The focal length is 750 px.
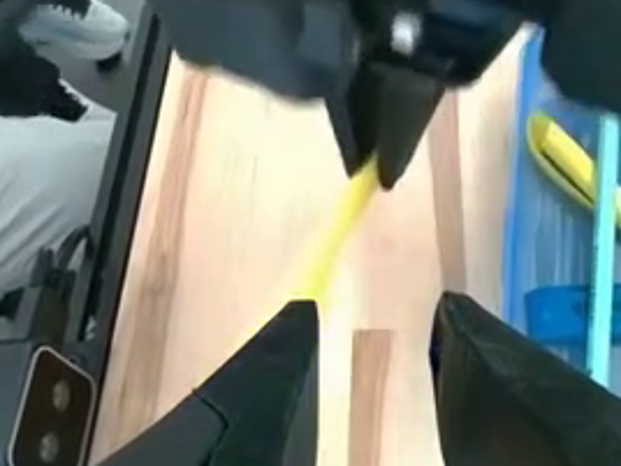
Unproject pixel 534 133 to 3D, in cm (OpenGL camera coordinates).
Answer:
(9.3, 4.2, -31.3)

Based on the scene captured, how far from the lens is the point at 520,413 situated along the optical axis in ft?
0.239

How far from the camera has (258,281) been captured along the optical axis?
31.0 cm

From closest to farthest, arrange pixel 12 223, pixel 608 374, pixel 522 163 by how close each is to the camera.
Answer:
pixel 608 374 → pixel 522 163 → pixel 12 223

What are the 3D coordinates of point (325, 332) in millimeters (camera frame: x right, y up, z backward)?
(6, -38, -295)

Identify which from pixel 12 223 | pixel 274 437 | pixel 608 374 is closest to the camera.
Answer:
pixel 274 437

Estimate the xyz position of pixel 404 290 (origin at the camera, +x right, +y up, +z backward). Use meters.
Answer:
(0.037, -0.023, -0.299)

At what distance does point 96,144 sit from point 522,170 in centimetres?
48.9

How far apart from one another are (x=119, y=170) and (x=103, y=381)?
0.100 meters

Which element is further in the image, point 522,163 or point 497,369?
point 522,163

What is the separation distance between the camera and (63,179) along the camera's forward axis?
68.2cm

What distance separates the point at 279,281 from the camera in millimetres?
309

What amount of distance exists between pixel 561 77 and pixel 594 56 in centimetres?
1.0

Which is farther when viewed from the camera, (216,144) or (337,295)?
(216,144)

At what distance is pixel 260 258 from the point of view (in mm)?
315

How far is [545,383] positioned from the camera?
0.254 feet

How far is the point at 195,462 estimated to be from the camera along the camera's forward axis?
6.3cm

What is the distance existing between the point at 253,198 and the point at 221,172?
2.1 cm

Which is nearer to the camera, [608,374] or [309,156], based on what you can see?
[608,374]

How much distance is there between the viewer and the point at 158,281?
31.7 cm

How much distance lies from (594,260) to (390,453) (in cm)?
10.3

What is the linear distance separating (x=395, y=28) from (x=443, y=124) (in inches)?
6.74

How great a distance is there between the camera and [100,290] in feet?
1.037
